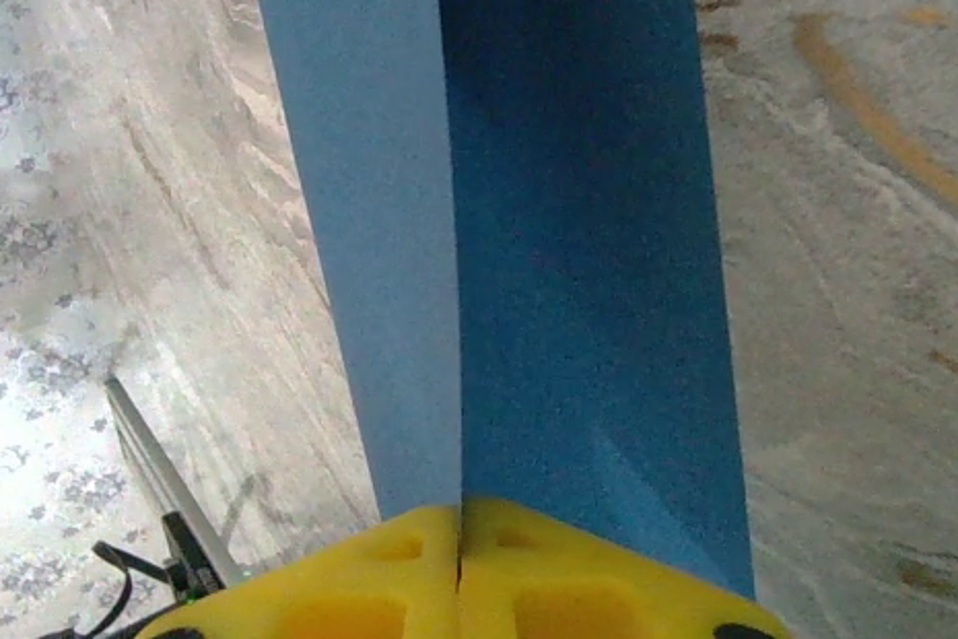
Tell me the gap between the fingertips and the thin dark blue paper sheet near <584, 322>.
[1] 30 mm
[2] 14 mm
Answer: [1] 30 mm
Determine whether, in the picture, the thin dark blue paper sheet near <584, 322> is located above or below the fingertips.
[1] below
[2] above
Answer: [2] above
